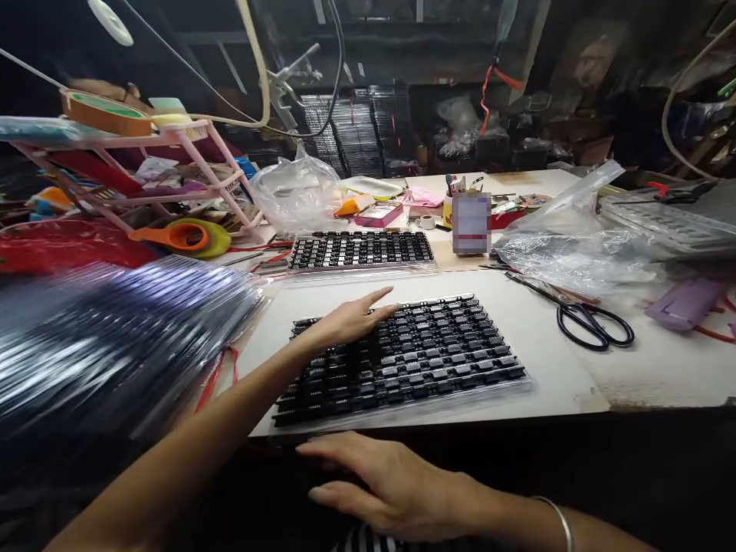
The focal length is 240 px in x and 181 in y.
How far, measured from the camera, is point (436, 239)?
63.6cm

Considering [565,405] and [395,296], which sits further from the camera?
[395,296]

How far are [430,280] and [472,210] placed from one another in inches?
8.49

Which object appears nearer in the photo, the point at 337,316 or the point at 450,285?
the point at 337,316

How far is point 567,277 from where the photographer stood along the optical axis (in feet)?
1.25

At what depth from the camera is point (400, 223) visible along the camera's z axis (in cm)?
72.3

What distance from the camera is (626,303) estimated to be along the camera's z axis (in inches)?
13.70

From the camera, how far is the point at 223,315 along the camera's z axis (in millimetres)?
427

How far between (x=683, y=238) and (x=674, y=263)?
7.2 centimetres

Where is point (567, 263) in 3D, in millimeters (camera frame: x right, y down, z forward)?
(389, -34, 402)

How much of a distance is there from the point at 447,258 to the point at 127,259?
0.77 meters

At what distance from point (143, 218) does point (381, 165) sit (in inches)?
88.52

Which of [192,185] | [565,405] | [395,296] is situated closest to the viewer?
[565,405]

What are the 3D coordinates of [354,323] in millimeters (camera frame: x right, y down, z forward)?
(-13, 76, 299)

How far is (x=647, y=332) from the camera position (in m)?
0.30

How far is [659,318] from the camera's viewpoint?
0.30 m

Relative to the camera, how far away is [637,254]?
0.38m

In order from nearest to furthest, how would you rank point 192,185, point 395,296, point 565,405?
1. point 565,405
2. point 395,296
3. point 192,185

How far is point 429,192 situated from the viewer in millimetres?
770

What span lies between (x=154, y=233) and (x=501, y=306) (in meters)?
0.80

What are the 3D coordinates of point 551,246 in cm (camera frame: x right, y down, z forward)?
(39.1, -8.5, 44.4)

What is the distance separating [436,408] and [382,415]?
0.07 m

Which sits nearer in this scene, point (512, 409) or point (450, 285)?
point (512, 409)
